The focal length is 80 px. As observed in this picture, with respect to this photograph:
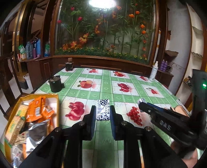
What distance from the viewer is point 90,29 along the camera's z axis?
0.981 meters

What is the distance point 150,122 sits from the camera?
0.757ft

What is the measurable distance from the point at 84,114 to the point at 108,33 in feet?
4.061

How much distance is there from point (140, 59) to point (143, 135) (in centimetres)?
143.5

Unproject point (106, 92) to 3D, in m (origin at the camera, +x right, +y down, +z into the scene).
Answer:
(0.015, 0.028, 0.365)

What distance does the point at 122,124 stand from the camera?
0.248ft

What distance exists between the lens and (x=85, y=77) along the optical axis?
482mm

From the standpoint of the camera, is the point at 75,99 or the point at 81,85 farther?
the point at 81,85

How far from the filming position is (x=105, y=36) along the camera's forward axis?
1.074 meters

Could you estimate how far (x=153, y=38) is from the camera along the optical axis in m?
1.036

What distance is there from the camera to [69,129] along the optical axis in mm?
68

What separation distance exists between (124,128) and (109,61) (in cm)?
121.3

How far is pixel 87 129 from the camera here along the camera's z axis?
72 mm

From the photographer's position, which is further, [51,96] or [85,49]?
[85,49]

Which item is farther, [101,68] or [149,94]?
[101,68]

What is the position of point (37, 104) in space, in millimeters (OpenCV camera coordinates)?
(-198, 53, 173)

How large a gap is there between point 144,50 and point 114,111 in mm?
1482
